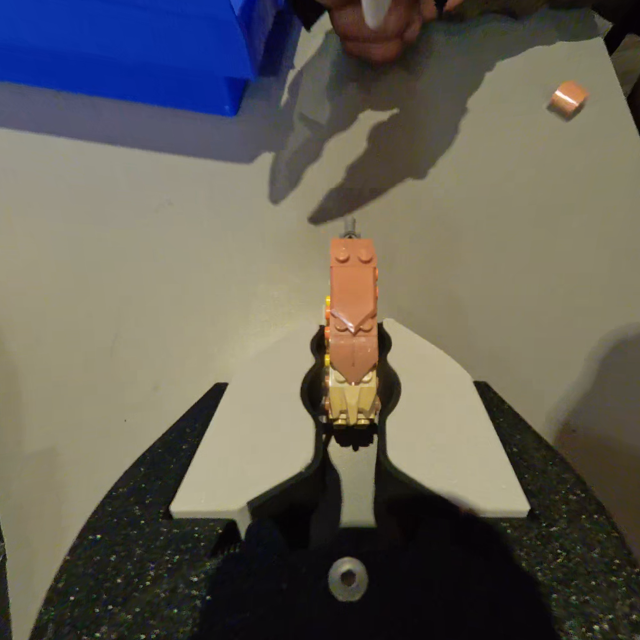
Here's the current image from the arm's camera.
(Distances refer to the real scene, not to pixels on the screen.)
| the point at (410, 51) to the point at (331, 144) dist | 102 millimeters |
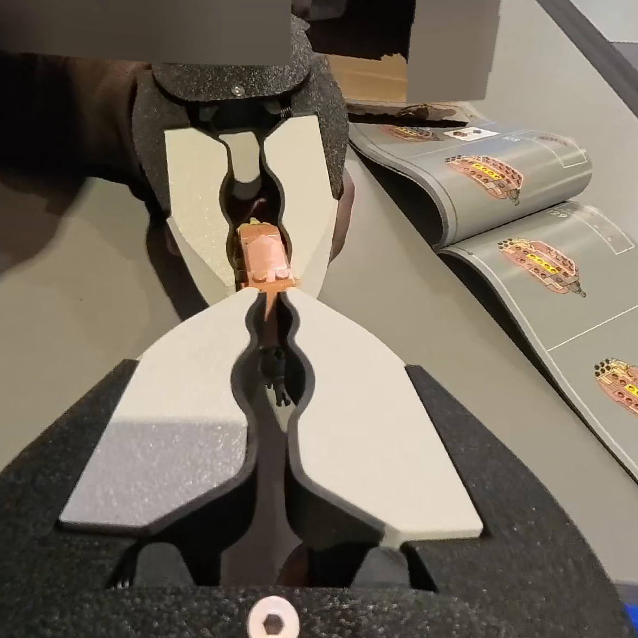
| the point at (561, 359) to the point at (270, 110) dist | 216 millimeters |
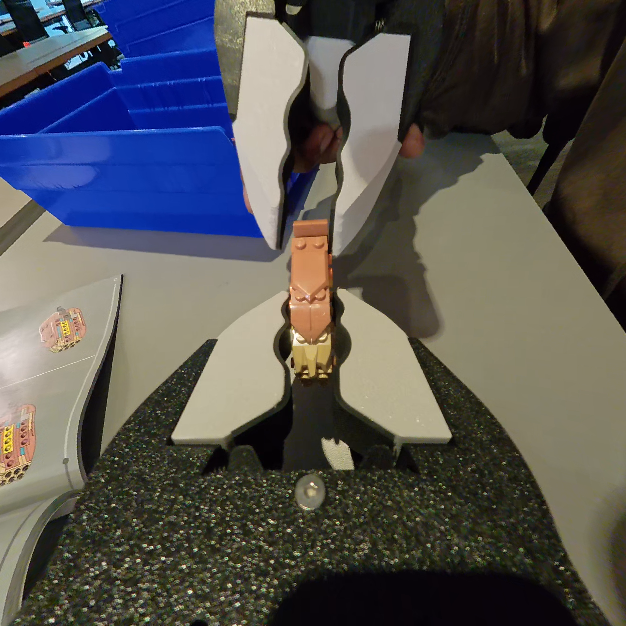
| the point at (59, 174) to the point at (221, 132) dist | 189 millimeters |
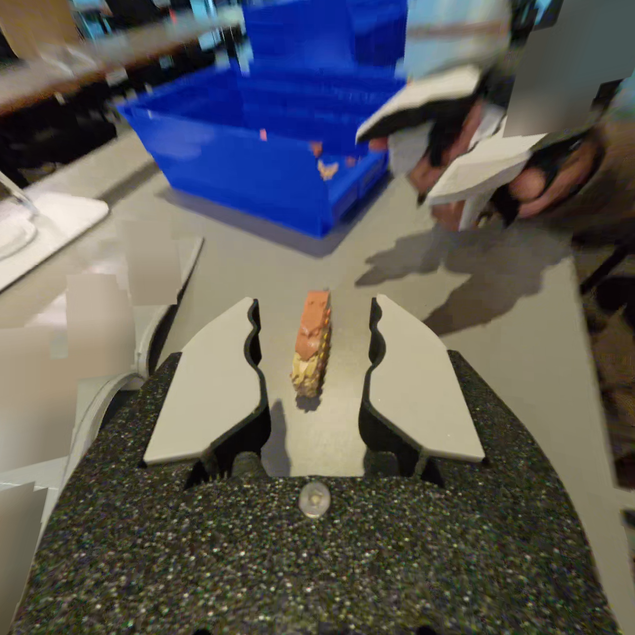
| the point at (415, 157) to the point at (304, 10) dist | 540 millimeters |
